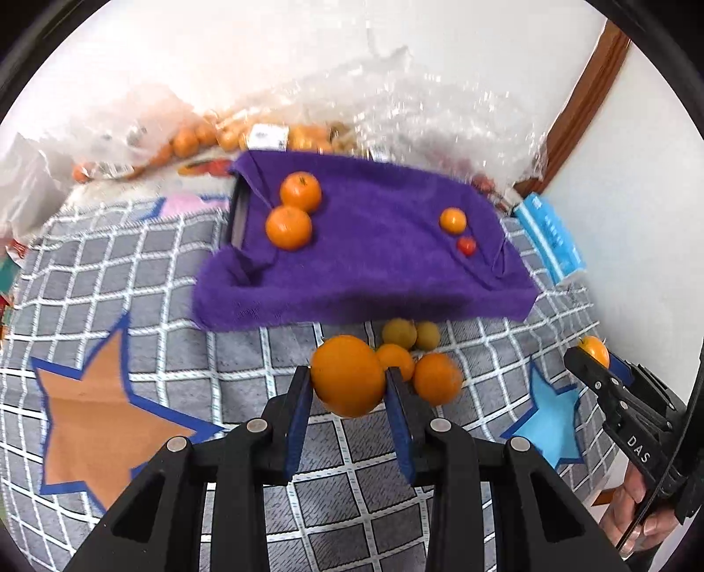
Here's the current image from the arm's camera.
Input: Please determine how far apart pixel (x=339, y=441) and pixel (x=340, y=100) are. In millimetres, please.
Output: 409 millimetres or so.
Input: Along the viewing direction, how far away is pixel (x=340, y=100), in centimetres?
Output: It's 30.4 centimetres away.
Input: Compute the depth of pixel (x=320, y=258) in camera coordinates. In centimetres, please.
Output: Maybe 24.2 centimetres.
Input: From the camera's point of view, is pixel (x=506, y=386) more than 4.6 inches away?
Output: Yes
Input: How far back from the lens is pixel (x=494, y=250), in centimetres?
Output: 30.6 centimetres, roughly.
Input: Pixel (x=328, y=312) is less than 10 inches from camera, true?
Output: Yes
